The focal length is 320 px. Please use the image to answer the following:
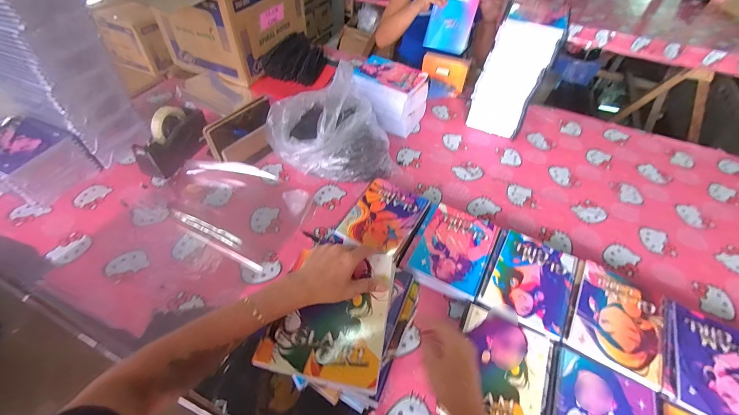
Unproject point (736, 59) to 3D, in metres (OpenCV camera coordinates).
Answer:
(1.873, -0.755, 1.643)

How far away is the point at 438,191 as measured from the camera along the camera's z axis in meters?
0.87

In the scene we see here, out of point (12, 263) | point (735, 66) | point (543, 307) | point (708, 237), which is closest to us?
point (543, 307)

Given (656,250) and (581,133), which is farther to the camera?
(581,133)

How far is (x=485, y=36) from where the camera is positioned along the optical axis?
3.768ft

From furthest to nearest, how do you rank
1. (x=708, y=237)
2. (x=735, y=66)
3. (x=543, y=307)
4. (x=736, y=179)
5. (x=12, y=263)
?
1. (x=735, y=66)
2. (x=736, y=179)
3. (x=708, y=237)
4. (x=12, y=263)
5. (x=543, y=307)

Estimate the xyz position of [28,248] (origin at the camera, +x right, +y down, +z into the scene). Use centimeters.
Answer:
(-76.3, 9.1, 72.0)

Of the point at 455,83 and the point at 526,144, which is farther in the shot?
the point at 455,83

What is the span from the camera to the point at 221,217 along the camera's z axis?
2.548 ft

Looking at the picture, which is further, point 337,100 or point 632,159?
point 632,159

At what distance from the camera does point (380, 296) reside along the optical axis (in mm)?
504

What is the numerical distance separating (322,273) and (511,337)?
1.216ft

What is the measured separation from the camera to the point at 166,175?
2.779 feet

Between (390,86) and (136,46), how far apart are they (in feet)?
6.92

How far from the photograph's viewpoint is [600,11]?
6.429 ft

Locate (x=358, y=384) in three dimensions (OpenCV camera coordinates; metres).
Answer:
(-0.015, 0.236, 0.430)

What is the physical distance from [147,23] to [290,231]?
6.846 ft

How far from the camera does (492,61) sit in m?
0.93

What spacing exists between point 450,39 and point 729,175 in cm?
95.3

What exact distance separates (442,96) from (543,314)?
0.83 metres

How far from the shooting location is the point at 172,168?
85.1 cm

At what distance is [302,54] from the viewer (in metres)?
1.26

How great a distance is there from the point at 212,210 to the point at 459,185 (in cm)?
64.1
